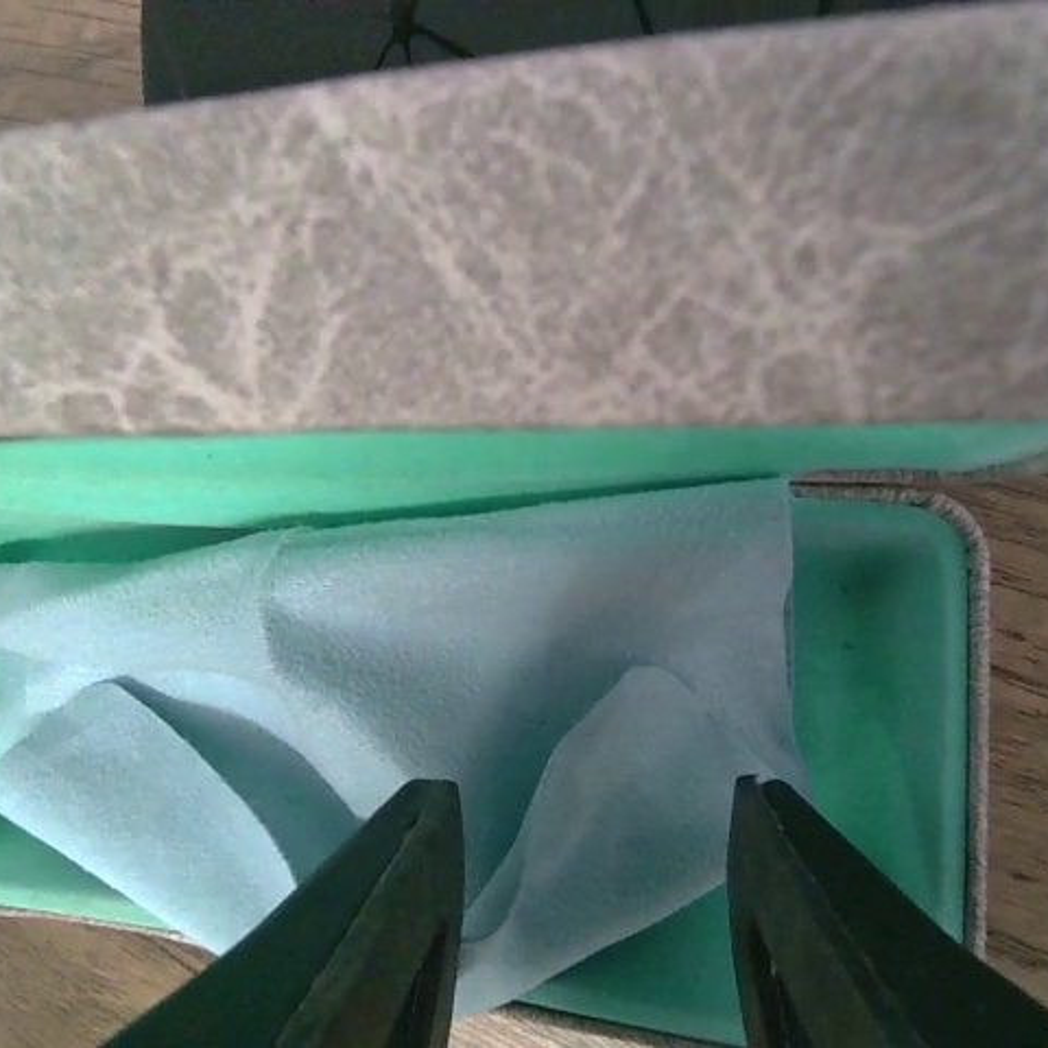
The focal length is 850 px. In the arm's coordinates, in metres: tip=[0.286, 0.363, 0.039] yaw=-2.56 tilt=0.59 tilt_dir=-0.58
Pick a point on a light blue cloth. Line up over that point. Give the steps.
Light blue cloth: pixel (204, 715)
Where the gripper would land: (596, 830)
Error right in the picture ≈ -0.061 m
Error up in the picture ≈ 0.010 m
Picture right, in the arm's axes = (cos(yaw), sin(yaw)) = (cos(-2.56), sin(-2.56)) = (-0.836, -0.549)
Picture up, in the arm's axes = (-sin(yaw), cos(yaw)) = (0.549, -0.836)
Move = error right · picture right + error up · picture up = -0.061 · (-0.836, -0.549) + 0.010 · (0.549, -0.836) = (0.056, 0.025) m
Target = tip + move = (0.286, 0.363) + (0.056, 0.025) = (0.342, 0.388) m
Length of the move = √(0.056² + 0.025²) = 0.061 m
Lined up to begin with (within 0.02 m)? 0.061 ≥ 0.02, so no
